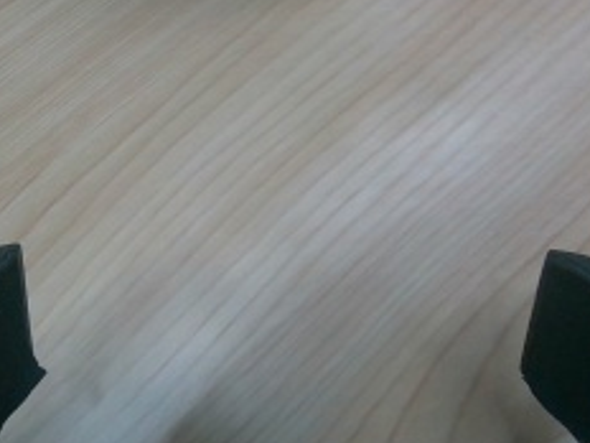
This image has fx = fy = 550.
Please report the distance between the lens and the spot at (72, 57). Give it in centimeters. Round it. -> around 18 cm
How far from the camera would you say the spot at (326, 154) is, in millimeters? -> around 146 mm
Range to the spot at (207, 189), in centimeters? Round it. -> around 15 cm
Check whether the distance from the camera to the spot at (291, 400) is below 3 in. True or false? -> false
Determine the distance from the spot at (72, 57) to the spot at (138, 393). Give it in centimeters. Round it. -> around 12 cm
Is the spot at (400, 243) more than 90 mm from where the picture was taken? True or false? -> true
